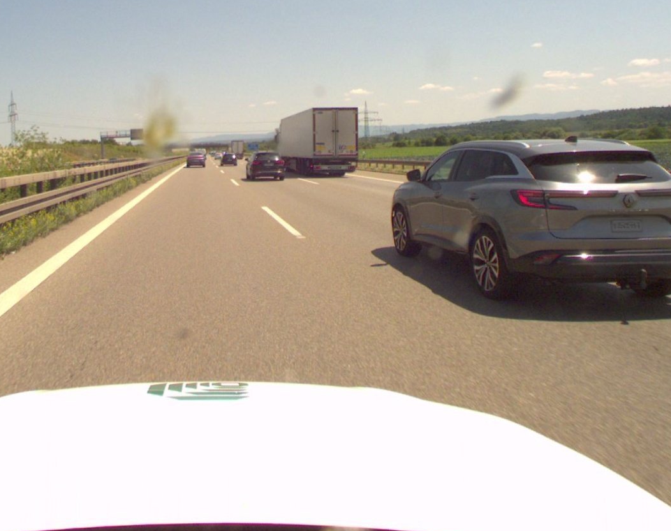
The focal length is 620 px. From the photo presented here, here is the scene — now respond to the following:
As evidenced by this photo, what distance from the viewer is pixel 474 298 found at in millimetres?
6967

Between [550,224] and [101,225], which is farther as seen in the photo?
[101,225]

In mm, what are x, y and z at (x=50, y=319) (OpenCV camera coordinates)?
(-2672, 546, 5584)

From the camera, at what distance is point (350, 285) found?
738 centimetres

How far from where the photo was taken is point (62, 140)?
15.0 metres

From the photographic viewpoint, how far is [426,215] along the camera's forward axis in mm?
8433

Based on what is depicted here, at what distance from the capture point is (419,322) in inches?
233

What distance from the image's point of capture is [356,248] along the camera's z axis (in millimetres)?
10091

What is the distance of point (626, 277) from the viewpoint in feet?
16.6

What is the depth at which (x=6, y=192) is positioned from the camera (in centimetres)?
981

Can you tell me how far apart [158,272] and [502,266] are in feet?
13.1

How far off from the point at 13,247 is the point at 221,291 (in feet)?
14.2

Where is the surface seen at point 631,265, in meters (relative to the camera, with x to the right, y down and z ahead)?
(2.02, -0.05, 5.08)

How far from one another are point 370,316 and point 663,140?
2.73 m

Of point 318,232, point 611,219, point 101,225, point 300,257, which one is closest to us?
point 611,219

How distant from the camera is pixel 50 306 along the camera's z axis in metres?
6.00

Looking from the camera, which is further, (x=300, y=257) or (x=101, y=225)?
(x=101, y=225)

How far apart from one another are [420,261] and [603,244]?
3.96 metres

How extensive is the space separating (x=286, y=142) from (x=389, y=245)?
1430 inches

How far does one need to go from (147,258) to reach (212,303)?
2940 millimetres

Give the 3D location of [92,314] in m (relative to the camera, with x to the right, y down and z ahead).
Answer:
(-2.32, 0.50, 5.74)

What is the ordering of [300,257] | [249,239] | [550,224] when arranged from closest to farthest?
1. [550,224]
2. [300,257]
3. [249,239]

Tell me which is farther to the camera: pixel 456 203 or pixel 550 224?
pixel 456 203
